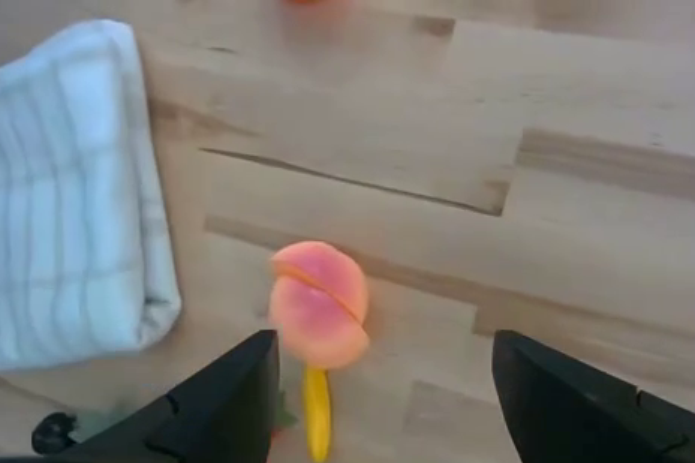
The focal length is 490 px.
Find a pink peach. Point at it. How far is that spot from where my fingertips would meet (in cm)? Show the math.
Where the fingertips would meet: pixel (401, 351), depth ≈ 10.9 cm
Pink peach: pixel (319, 304), depth ≈ 21.6 cm
Ahead = object depth - fingertip depth = 21.6 - 10.9 = 10.7 cm
Right of the fingertips ≈ -2.6 cm
Down from the fingertips ≈ -0.2 cm
Distance = sqrt(ahead^2 + right^2 + down^2) = sqrt(10.7^2 + (-2.6)^2 + (-0.2)^2) = 11.0 cm
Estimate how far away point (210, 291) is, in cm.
27.7
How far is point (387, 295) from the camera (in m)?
0.248
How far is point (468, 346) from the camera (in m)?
0.238
